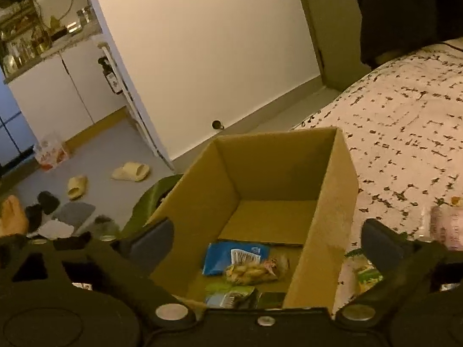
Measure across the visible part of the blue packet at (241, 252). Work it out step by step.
Real span ≈ 6.8 cm
Edge pixels: (204, 261), (268, 247)
Apparent span = √((268 - 204)² + (261 - 247)²) = 66 px
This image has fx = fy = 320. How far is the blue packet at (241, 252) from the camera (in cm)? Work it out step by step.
Depth = focal length × real span / apparent span = 320 × 6.8 / 66 = 33.0 cm
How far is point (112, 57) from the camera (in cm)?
134.2
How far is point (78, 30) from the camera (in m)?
2.14
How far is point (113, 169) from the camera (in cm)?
161.7
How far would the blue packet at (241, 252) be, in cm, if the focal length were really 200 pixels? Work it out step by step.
Depth = focal length × real span / apparent span = 200 × 6.8 / 66 = 20.6 cm
